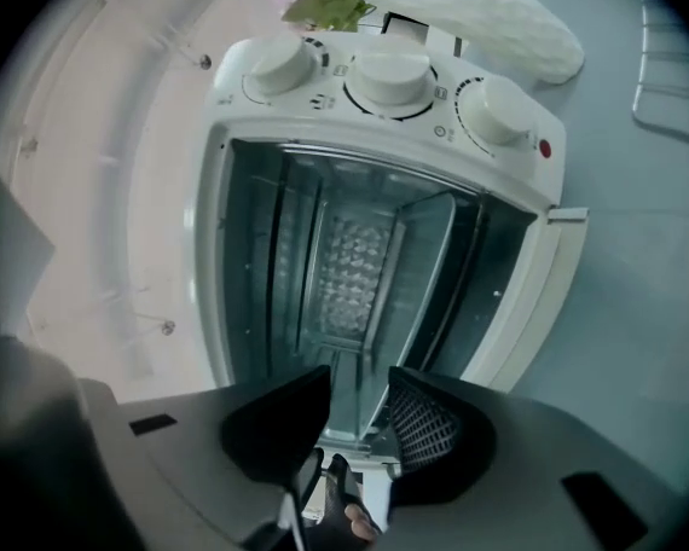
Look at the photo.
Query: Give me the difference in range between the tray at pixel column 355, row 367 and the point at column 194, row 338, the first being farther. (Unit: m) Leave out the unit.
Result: 0.211
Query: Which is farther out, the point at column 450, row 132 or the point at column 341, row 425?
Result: point at column 341, row 425
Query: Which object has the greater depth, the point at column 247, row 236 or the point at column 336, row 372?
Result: point at column 336, row 372
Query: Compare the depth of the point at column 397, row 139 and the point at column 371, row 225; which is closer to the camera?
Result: point at column 397, row 139
